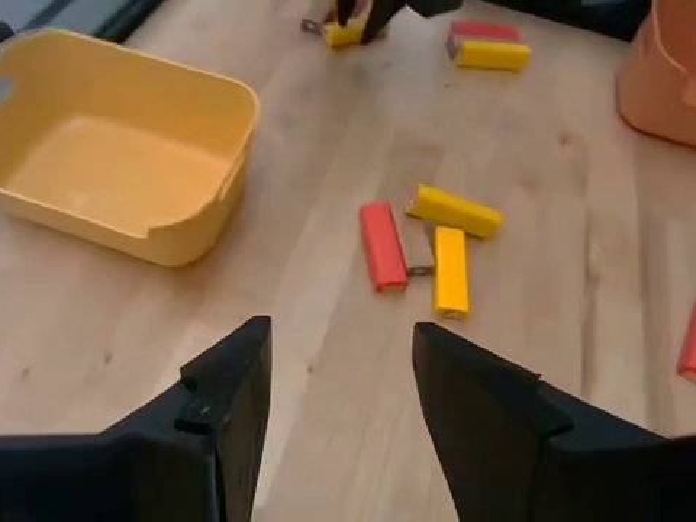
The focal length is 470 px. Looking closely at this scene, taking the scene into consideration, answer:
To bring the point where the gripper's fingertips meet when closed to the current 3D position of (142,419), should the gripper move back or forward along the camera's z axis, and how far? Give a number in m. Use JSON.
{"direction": "back", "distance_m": 0.050}

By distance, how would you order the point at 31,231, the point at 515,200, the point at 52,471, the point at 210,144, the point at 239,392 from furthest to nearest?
the point at 515,200 → the point at 210,144 → the point at 31,231 → the point at 239,392 → the point at 52,471

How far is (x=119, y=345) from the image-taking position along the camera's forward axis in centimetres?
30.8

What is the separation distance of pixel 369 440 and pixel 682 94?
0.437 meters

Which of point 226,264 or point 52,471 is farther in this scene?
point 226,264

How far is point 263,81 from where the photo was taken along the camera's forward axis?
0.471 meters

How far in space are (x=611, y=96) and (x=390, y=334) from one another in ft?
1.323

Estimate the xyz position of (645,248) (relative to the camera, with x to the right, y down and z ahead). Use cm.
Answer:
(26.0, -1.1, 43.5)

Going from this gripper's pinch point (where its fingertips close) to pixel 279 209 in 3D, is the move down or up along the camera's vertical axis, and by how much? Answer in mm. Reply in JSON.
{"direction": "up", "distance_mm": 63}

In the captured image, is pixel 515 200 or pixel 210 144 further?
pixel 515 200

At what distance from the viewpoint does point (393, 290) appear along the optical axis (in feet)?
1.203

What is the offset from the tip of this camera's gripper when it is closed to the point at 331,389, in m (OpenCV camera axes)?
(-0.012, 0.067, 0.209)

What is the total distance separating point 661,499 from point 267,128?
0.431m

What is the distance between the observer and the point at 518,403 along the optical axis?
0.231 ft

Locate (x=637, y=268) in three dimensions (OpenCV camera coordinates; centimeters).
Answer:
(24.5, 0.7, 42.1)

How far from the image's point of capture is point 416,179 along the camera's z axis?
434 millimetres

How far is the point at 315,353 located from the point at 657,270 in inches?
12.10

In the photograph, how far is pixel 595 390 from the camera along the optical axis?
353 mm

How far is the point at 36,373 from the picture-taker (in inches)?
11.38

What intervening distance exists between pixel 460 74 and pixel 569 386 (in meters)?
0.343

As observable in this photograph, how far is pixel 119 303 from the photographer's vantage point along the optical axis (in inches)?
12.74

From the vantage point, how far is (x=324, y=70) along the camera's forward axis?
0.495 metres

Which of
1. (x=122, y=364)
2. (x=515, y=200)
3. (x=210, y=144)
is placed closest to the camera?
(x=122, y=364)

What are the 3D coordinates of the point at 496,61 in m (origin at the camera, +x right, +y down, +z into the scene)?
(0.162, -0.219, 0.533)

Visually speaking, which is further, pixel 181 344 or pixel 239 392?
pixel 181 344

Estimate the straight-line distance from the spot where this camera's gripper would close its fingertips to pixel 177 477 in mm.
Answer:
69

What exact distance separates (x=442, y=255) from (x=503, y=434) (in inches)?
12.24
